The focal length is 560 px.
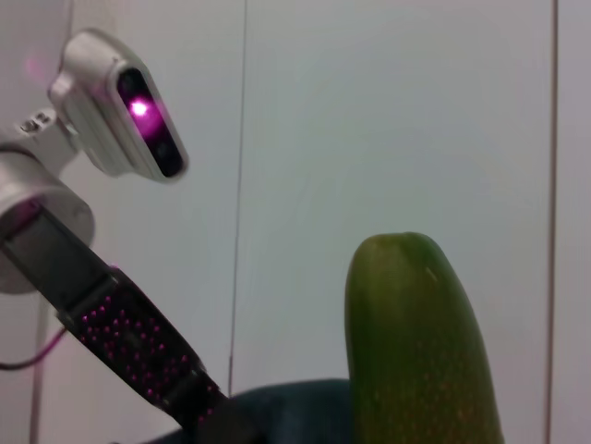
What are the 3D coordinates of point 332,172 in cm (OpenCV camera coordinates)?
(2.9, -4.9, 52.6)

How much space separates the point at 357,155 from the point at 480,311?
0.178 metres

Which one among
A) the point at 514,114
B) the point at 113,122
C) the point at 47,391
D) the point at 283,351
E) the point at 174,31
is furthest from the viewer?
the point at 47,391

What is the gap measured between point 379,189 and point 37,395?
103.6 centimetres

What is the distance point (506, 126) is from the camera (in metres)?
0.392

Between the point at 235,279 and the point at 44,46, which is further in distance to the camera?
the point at 44,46

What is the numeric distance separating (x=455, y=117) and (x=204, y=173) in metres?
0.379

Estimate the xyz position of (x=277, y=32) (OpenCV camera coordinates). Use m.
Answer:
(-0.026, -0.206, 0.606)

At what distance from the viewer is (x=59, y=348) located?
1.107 meters

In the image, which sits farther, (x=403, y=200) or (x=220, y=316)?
(x=220, y=316)

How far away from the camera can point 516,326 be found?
1.238 feet

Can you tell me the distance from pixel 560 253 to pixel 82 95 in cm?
29.6

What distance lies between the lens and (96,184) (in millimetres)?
1009

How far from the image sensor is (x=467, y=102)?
1.367 ft

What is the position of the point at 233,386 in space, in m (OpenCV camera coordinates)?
(-0.078, 0.183, 0.636)

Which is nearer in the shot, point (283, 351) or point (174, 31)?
point (283, 351)

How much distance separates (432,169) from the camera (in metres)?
0.437

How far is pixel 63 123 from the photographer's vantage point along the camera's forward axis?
295 mm

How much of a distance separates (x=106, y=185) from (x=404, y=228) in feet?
2.199

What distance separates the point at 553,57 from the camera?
370 millimetres

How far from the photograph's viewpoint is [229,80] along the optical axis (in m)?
0.681

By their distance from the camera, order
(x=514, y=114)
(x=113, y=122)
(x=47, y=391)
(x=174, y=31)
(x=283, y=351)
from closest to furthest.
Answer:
(x=113, y=122)
(x=514, y=114)
(x=283, y=351)
(x=174, y=31)
(x=47, y=391)

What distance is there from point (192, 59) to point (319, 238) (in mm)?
362
